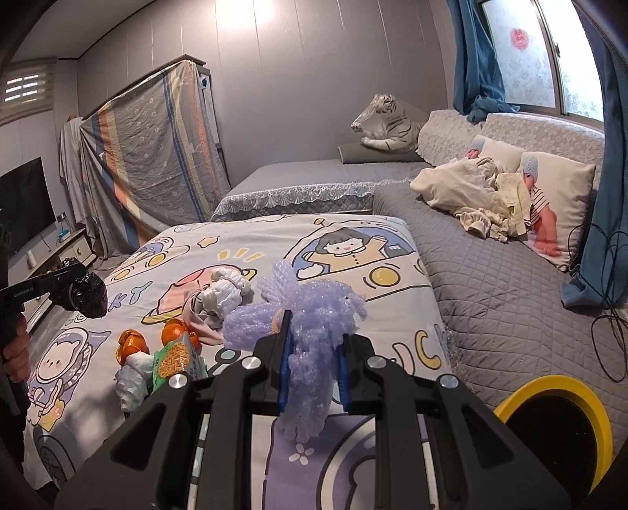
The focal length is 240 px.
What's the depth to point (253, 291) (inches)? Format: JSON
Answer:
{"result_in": 13.9}
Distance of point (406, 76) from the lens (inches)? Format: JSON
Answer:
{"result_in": 65.9}
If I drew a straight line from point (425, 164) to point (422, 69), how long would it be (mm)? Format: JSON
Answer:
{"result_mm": 1068}
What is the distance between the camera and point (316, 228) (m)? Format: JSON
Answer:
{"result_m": 0.499}
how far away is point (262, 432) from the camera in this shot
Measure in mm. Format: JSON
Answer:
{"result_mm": 165}
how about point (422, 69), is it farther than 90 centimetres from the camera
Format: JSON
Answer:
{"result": true}
